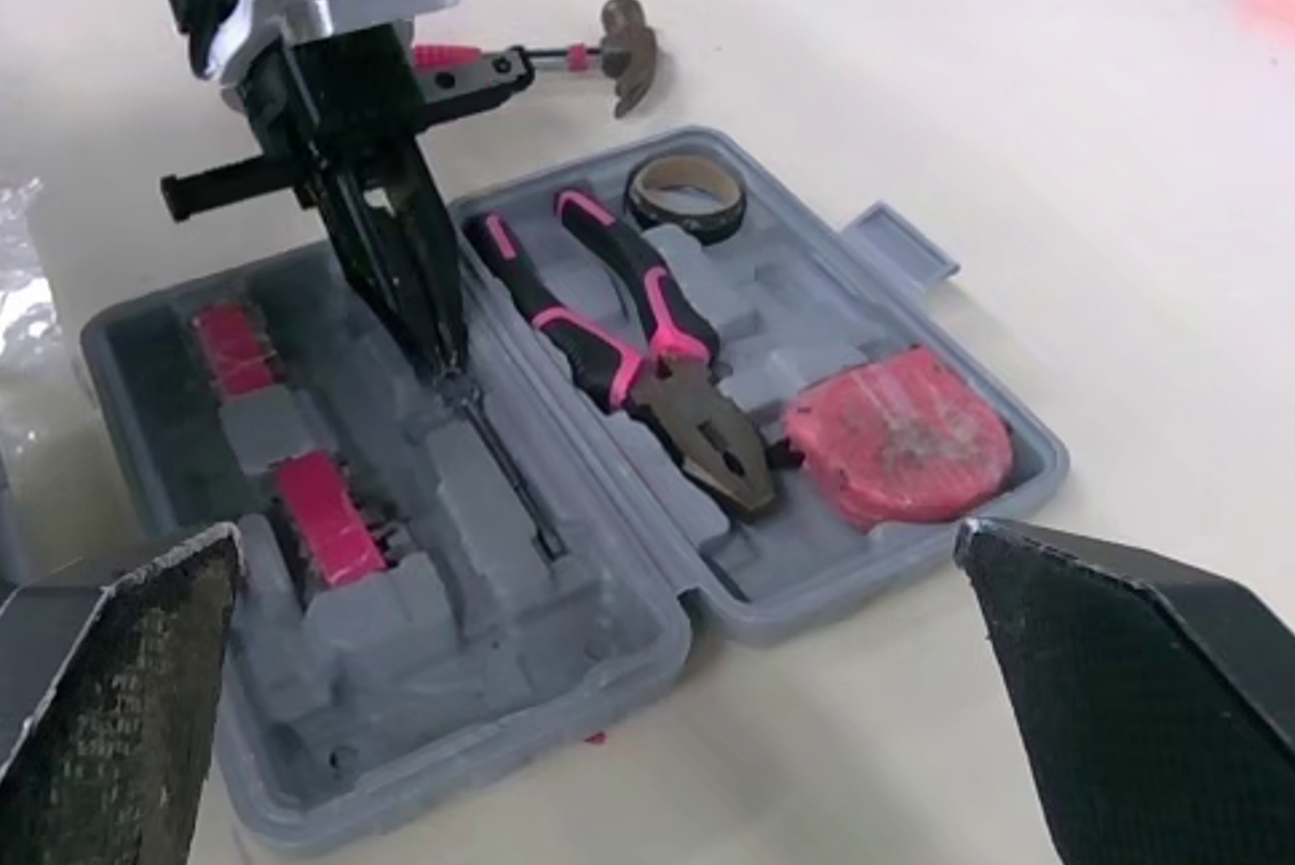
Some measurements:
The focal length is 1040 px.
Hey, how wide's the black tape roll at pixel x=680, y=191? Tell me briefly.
1.7 inches, roughly.
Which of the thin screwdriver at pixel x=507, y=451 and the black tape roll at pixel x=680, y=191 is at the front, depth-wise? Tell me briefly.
Should be the thin screwdriver.
